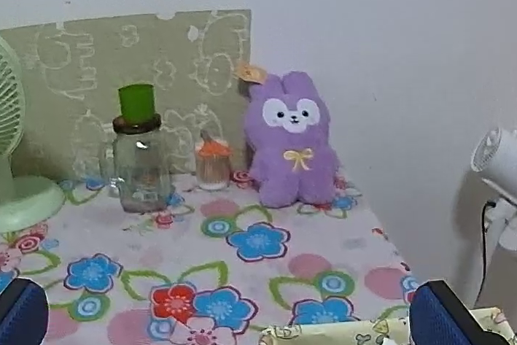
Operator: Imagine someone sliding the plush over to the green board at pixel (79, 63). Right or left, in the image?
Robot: left
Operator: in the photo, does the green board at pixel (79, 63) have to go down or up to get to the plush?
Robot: down
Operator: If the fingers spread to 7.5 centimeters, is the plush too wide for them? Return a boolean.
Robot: True
